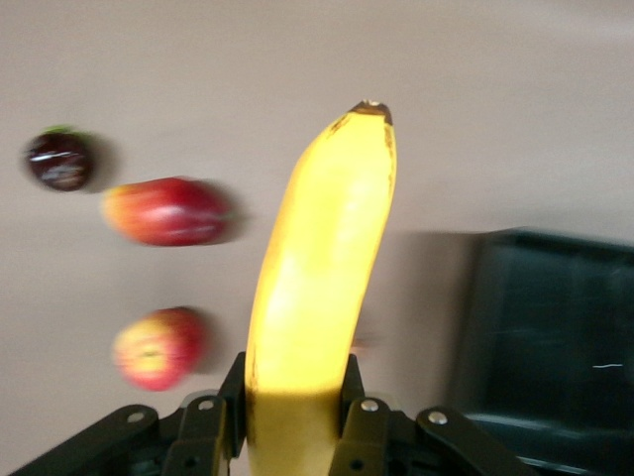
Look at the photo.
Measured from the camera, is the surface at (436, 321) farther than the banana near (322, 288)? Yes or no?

Yes.

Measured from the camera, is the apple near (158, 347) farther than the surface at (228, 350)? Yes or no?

No.

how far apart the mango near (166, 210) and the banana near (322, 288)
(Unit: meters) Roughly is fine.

0.26

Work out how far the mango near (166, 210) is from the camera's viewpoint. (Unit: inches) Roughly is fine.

13

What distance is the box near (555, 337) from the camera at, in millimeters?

367

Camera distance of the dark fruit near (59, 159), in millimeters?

357

